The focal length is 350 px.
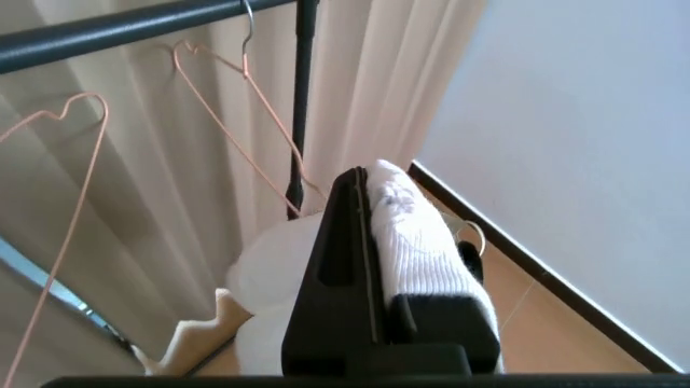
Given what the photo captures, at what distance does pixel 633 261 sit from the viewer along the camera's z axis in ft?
4.109

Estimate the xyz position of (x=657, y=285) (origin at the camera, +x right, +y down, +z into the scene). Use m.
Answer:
(1.115, 0.323, 1.236)

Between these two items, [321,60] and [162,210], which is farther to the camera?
[321,60]

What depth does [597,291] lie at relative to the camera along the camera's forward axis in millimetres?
1412

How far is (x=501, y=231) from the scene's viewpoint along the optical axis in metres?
1.602

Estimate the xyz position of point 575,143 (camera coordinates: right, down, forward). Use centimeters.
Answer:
(79.5, -17.1, 119.4)

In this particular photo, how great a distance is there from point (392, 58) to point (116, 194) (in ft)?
2.505

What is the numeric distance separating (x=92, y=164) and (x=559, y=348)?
1.662 metres

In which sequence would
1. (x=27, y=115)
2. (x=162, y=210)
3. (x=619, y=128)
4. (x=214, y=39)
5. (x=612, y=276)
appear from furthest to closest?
1. (x=612, y=276)
2. (x=619, y=128)
3. (x=162, y=210)
4. (x=214, y=39)
5. (x=27, y=115)

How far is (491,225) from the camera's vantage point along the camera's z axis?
63.86 inches

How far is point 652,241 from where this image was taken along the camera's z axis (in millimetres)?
1173

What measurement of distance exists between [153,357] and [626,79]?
1.644 meters

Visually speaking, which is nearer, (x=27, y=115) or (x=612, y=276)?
(x=27, y=115)

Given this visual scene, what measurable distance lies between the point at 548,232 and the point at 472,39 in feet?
2.709

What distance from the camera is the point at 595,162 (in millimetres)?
1179

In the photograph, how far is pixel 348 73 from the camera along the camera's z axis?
2.924 ft

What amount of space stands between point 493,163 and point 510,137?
0.145m

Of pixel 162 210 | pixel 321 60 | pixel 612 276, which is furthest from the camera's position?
pixel 612 276

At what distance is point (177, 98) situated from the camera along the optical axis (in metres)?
0.619

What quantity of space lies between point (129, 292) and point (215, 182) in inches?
13.57

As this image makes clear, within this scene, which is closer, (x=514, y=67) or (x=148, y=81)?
(x=148, y=81)

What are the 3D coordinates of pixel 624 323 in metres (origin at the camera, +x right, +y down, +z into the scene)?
(1.133, 0.522, 1.398)

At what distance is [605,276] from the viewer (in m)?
1.354
